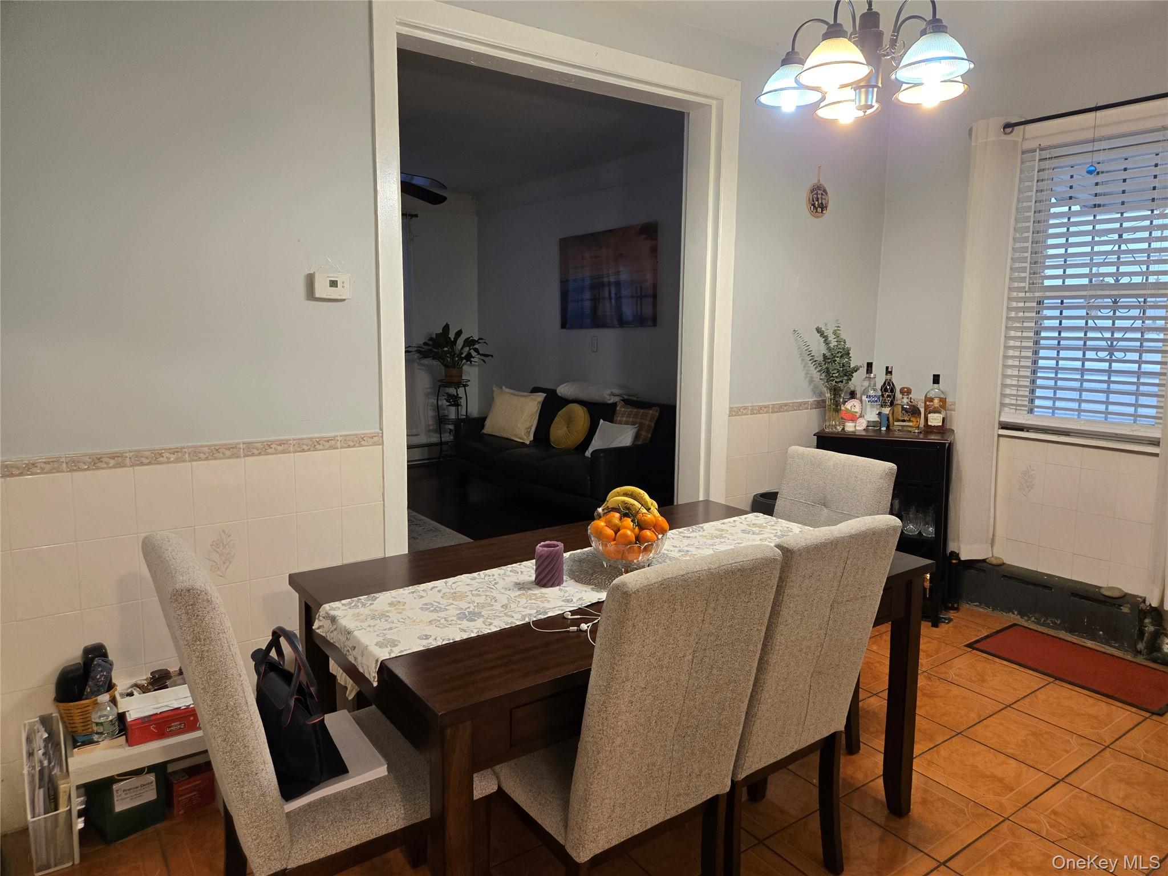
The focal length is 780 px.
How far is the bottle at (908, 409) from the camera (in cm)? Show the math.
Edge pixels: (906, 386), (906, 431)
Actual span: about 23.3 cm
Span in pixels = 431 - 386 = 45 px
Depth = focal length * actual span / span in pixels = 780 * 23.3 / 45 = 403.9 cm
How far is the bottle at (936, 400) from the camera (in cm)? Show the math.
Edge pixels: (935, 374), (934, 433)
Actual span: about 29.7 cm
Span in pixels = sqrt((935 - 934)^2 + (433 - 374)^2) = 59 px
Depth = focal length * actual span / span in pixels = 780 * 29.7 / 59 = 392.6 cm
